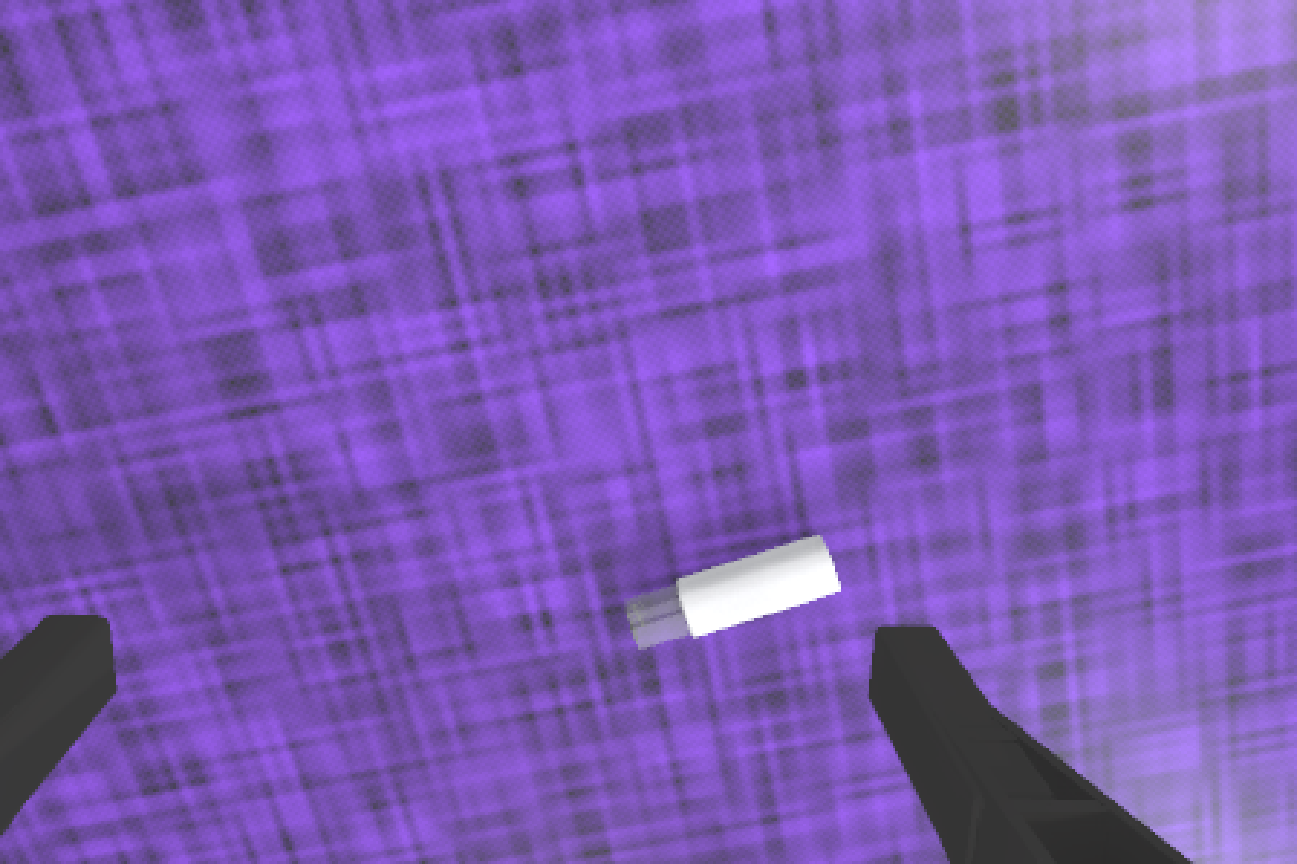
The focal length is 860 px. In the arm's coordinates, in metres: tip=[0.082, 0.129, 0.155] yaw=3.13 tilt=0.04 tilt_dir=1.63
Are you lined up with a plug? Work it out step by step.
Plug: pixel (735, 593)
Spot straight below the gripper: (535, 390)
Offset right in the image ≈ 0.054 m
Offset up in the image ≈ -0.050 m
Image right, in the arm's axes = (cos(yaw), sin(yaw)) = (cos(3.13), sin(3.13)) = (-1.000, 0.012)
Image up, in the arm's axes = (-sin(yaw), cos(yaw)) = (-0.012, -1.000)
Move = offset right · image right + offset up · image up = 0.054 · (-1.000, 0.012) + (-0.050) · (-0.012, -1.000) = (-0.053, 0.051) m
Target = tip + move = (0.082, 0.129) + (-0.053, 0.051) = (0.029, 0.180) m
Length of the move = √((-0.053)² + 0.051²) = 0.074 m
Lined up (within 0.02 m)? 0.074 ≥ 0.02, so no
